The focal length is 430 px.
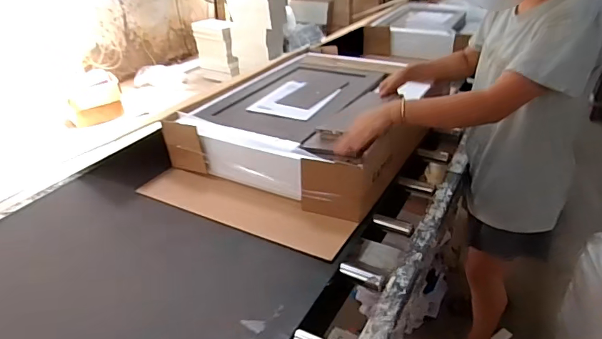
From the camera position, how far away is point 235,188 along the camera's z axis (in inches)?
46.30

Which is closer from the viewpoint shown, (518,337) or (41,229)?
(41,229)

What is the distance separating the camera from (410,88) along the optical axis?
4.205ft

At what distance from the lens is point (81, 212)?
1.08m

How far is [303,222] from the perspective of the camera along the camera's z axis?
1033 mm

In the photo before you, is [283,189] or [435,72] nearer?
[283,189]

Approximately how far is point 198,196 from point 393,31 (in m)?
1.43

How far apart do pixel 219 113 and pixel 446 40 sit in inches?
47.32

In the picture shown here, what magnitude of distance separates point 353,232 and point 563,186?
57.0cm

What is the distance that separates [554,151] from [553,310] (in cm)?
82.8

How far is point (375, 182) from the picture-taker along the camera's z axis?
3.423 ft

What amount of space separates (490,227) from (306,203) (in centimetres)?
56.5

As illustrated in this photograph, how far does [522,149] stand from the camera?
3.606ft

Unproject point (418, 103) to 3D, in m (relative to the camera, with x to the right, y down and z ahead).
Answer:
(0.258, -0.146, 0.959)

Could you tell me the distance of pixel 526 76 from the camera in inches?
36.04

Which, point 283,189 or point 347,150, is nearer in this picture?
point 347,150

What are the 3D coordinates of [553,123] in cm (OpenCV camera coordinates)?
(58.2, -10.6, 100.9)

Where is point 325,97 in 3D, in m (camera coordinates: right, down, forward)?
(0.079, -0.228, 1.379)

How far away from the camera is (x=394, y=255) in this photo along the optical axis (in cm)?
98.8

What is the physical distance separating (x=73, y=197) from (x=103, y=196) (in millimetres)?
75

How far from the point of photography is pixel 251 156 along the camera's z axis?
111.3 centimetres

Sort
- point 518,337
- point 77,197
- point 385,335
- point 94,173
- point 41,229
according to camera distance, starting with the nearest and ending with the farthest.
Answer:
point 385,335 < point 41,229 < point 77,197 < point 94,173 < point 518,337

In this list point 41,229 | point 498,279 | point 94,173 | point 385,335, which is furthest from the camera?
point 498,279
